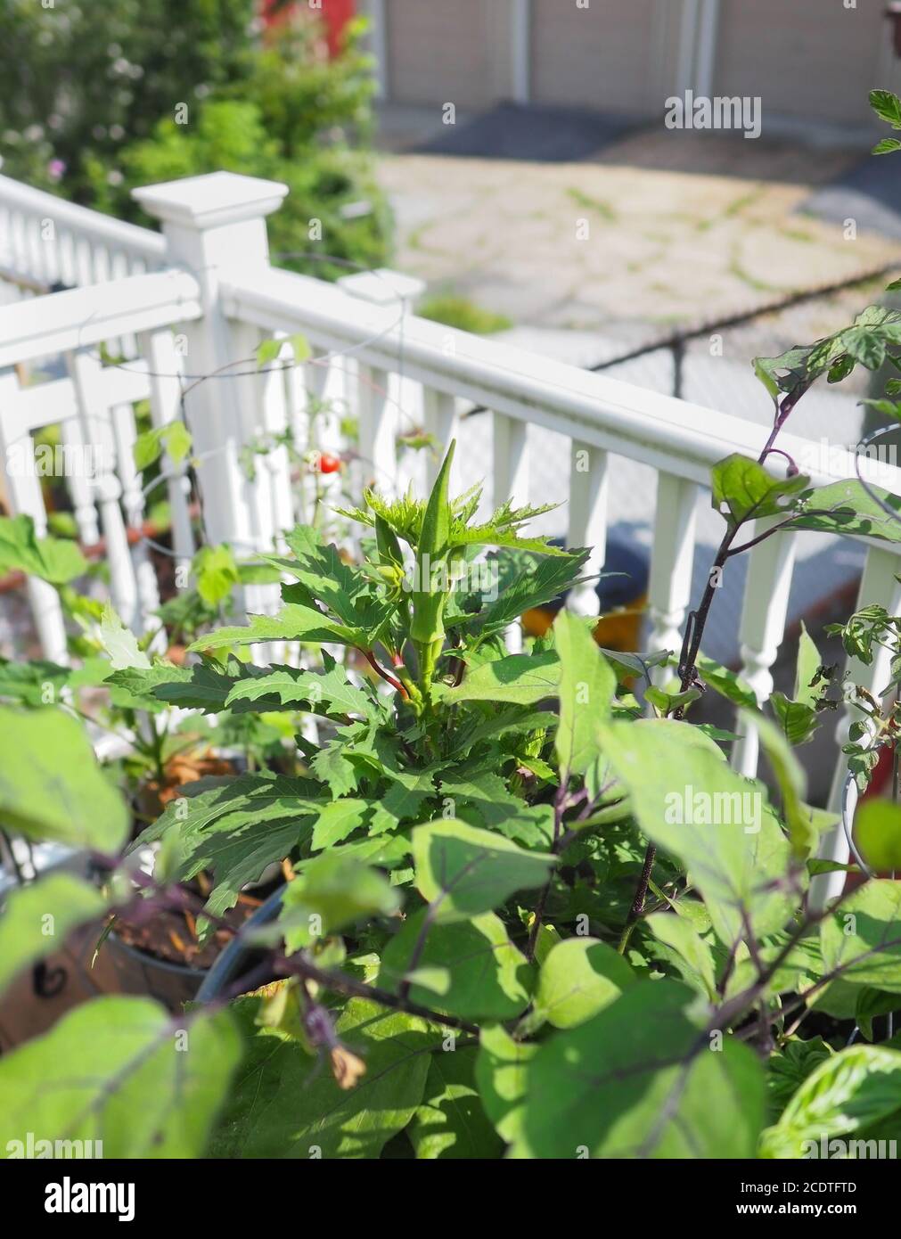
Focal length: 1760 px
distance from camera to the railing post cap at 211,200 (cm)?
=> 198.6 cm.
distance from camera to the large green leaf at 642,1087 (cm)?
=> 95.4 cm.
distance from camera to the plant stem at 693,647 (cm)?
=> 125.1 cm.
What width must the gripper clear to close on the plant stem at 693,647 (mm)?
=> 11 mm.
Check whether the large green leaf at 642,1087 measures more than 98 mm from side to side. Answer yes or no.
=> Yes.
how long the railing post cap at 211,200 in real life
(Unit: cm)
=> 17.0 cm.
